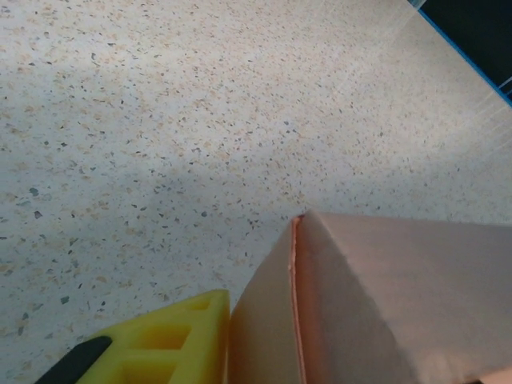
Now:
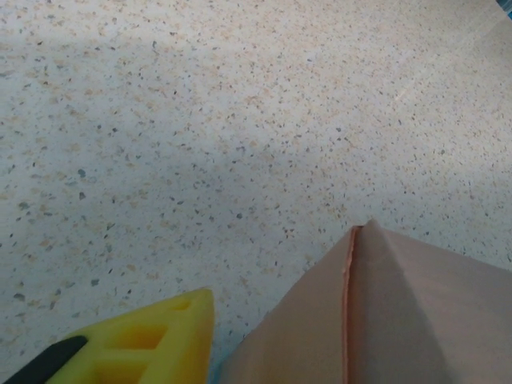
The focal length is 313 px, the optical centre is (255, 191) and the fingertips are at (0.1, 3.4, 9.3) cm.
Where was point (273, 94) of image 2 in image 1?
[220, 95]
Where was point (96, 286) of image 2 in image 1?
[66, 303]
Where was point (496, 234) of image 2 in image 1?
[436, 201]
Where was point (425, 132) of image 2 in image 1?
[363, 118]
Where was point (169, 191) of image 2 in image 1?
[130, 199]
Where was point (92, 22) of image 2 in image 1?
[22, 38]
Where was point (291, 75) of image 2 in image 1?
[235, 76]
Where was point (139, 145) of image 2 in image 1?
[92, 157]
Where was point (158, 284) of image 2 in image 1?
[132, 291]
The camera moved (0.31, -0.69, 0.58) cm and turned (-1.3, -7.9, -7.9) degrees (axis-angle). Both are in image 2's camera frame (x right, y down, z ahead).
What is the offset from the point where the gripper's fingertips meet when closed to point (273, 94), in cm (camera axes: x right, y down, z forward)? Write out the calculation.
Same point in image 1: (220, 95)
Lens distortion: small
Corrected for the turn = (220, 95) rotated by (1.3, 7.9, 7.9) degrees = (277, 87)
Disparity in y = 87 - 94 = -7 px, too small to triangulate
Estimated depth: about 22.1 cm
Right of the camera = (x - centre x) * depth / focal length = (273 - 255) * 22.1 / 313 = 1.3 cm
Down from the camera = (y - centre y) * depth / focal length = (94 - 191) * 22.1 / 313 = -6.8 cm
Offset = (right, down, depth) - fingertips = (1.3, -6.8, 22.1) - (0.1, 3.4, 9.3) = (1.2, -10.2, 12.8) cm
If I closed now, would that point be between the fingertips? no
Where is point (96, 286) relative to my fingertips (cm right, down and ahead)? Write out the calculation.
Same point in image 1: (66, 303)
Lens distortion: small
Corrected for the turn = (66, 303) rotated by (1.3, 7.9, 7.9) degrees = (110, 265)
Disparity in y = 265 - 286 = -21 px
Pixels from centre = 265 - 191 = 74 px
Depth = (focal length * move down - pixels from centre * move ahead) / disparity = (313 * (-0.69) - 74 * 0.58) / (-21) = (-215.97 - 42.92) / (-21) = -258.89 / (-21) = 12.3 cm
Right of the camera: about -6.4 cm
Down from the camera: about 3.8 cm
Offset = (right, down, depth) - fingertips = (-6.4, 3.8, 12.3) - (0.1, 3.4, 9.3) = (-6.5, 0.4, 3.0) cm
If I closed now, would that point be between the fingertips? no
